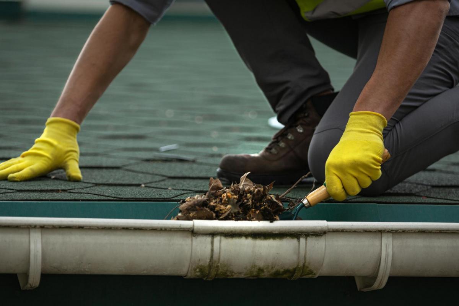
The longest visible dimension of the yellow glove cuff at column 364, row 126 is 0.08 m.
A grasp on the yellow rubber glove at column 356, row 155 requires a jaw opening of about 0.09 m.
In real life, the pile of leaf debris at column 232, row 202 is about 0.18 m long.
